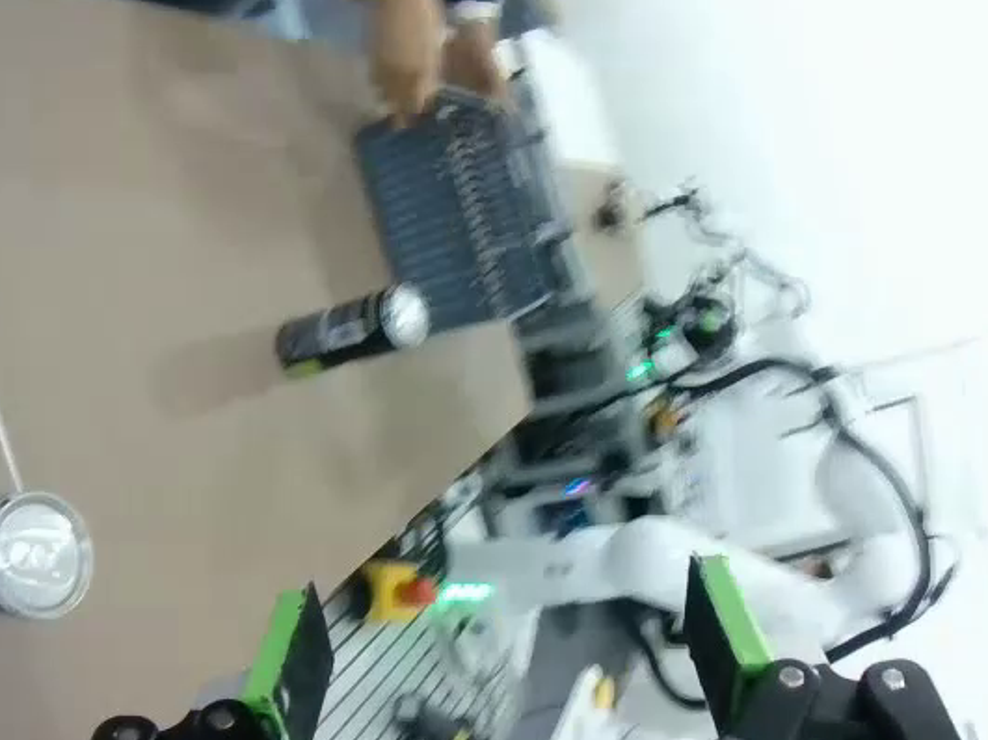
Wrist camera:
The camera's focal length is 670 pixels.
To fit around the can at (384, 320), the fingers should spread 5.1 cm.
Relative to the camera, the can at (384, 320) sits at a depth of 57.4 cm.
